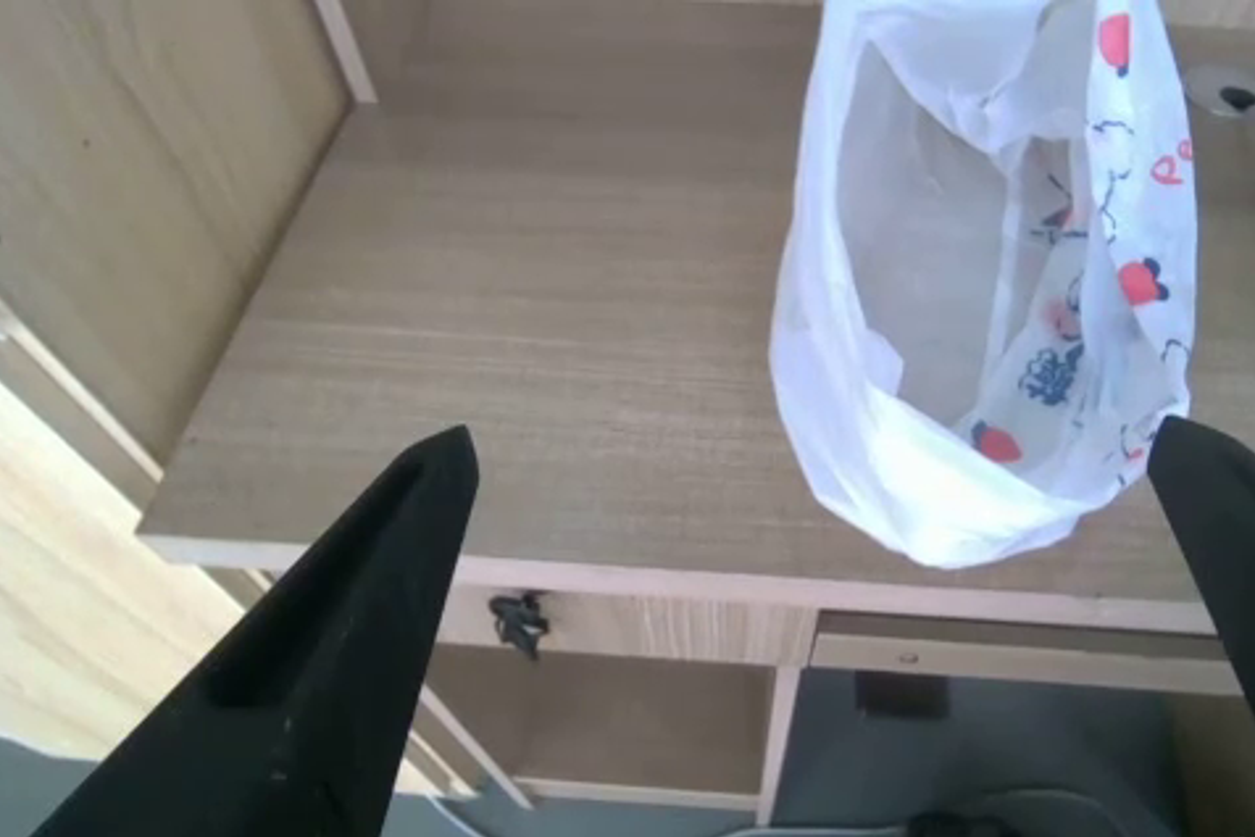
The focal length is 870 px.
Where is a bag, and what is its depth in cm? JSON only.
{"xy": [993, 290], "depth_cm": 49.0}
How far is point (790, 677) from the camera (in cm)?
59.5
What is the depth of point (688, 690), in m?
0.97
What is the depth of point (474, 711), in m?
0.79
